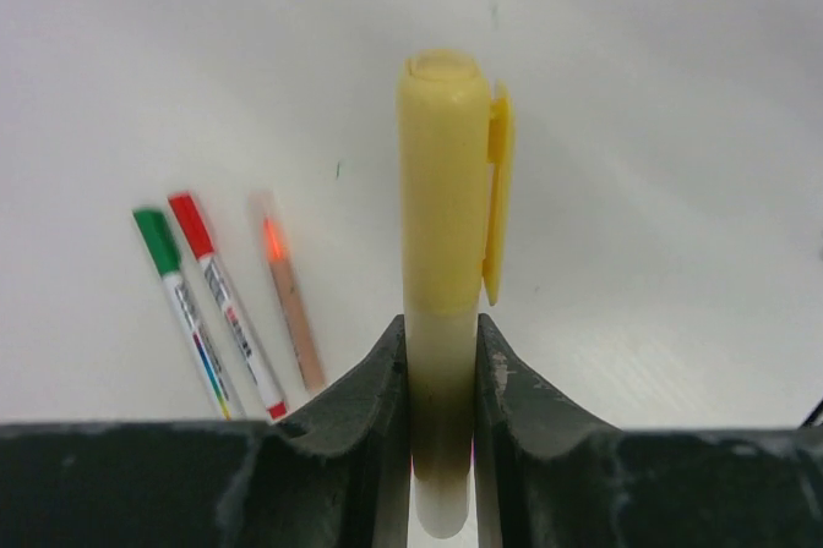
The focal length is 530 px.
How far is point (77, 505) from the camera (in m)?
0.031
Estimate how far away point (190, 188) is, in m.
0.309
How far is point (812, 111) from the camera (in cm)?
33.0
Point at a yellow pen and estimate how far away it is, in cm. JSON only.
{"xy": [454, 122], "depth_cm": 7.2}
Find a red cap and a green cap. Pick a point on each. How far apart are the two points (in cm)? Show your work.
Red cap: at (184, 204), depth ≈ 30.1 cm
Green cap: at (151, 220), depth ≈ 29.9 cm
Difference across the image ≈ 2.0 cm
Depth difference = 30.1 − 29.9 = 0.2 cm
Distance = √(difference across the image² + depth difference²) = √(2.0² + 0.2²) = 2.0 cm
